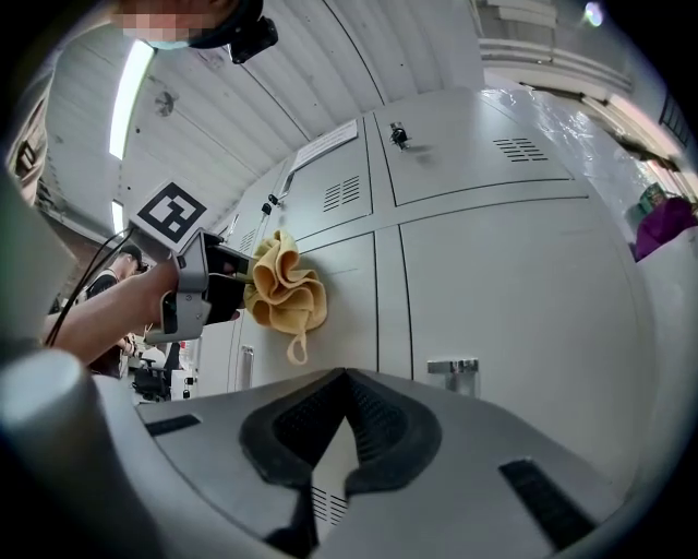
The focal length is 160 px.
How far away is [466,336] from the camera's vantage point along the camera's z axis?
0.383ft

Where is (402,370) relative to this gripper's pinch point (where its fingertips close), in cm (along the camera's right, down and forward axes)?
(5.5, 2.3, 2.6)

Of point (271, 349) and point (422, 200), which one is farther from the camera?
point (271, 349)

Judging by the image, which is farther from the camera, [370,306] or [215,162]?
[215,162]

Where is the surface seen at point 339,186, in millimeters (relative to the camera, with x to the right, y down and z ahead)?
(-16, -173, 266)

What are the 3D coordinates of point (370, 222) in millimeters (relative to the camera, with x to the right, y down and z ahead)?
(28, -80, 204)

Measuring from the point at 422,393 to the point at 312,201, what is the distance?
321mm

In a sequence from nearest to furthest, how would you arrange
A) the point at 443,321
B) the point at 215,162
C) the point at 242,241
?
the point at 443,321 → the point at 242,241 → the point at 215,162

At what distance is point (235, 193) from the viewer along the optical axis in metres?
1.686

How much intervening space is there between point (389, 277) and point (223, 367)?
1.182 feet

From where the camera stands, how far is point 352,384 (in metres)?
0.095

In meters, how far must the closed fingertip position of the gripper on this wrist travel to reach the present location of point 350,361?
0.057

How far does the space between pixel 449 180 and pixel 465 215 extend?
6.0 centimetres

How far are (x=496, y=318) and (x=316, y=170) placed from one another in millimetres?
413

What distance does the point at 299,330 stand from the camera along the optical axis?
0.607 feet

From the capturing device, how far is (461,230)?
0.476 feet

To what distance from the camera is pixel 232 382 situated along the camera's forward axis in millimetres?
238

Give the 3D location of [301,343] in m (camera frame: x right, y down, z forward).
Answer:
(-0.056, 0.070, 0.186)

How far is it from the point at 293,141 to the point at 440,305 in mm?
1827

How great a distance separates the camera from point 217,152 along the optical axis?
115.0 cm

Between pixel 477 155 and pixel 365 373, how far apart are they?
0.294 meters

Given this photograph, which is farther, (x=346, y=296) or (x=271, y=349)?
(x=271, y=349)

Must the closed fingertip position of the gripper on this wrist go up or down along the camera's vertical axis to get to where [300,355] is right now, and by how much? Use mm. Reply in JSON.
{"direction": "down", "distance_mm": 33}

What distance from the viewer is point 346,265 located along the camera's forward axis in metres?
0.199

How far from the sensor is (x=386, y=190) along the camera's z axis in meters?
0.210

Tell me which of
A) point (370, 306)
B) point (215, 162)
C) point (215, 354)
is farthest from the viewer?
point (215, 162)

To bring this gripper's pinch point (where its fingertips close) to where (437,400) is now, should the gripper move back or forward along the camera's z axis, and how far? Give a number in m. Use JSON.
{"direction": "back", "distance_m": 0.044}
